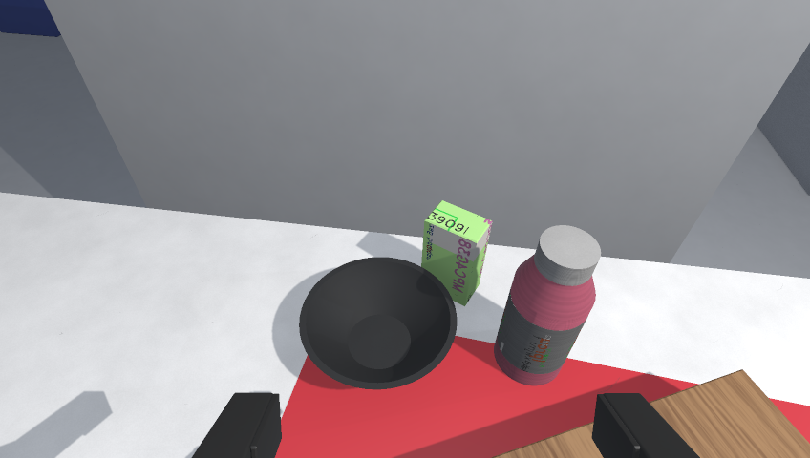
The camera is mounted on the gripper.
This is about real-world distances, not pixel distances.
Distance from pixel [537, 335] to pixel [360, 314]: 12.2 centimetres
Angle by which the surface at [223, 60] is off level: 90 degrees
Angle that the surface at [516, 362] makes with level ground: 90 degrees
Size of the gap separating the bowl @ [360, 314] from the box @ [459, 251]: 0.8 centimetres
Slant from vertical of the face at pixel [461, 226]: 90 degrees
